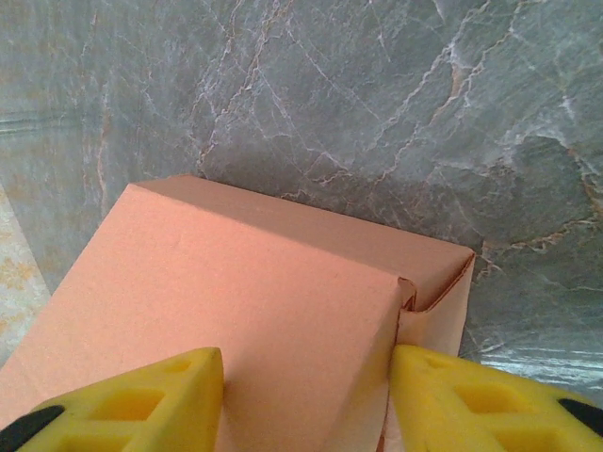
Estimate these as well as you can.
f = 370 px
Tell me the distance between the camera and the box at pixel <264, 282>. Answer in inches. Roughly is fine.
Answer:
4
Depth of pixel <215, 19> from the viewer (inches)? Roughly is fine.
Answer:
6
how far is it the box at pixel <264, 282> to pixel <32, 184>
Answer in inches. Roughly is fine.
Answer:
20
